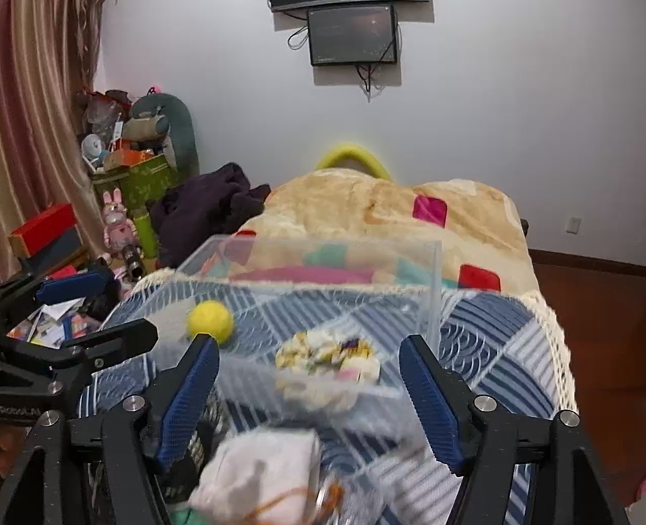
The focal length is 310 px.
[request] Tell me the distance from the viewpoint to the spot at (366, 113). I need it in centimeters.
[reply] 138.0
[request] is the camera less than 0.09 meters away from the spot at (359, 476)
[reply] Nope.
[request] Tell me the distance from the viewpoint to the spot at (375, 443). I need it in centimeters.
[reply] 20.0
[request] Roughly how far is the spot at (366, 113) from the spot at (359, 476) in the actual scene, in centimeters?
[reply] 148.6
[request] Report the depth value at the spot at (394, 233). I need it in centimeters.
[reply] 64.9
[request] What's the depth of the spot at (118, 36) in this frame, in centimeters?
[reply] 133.3
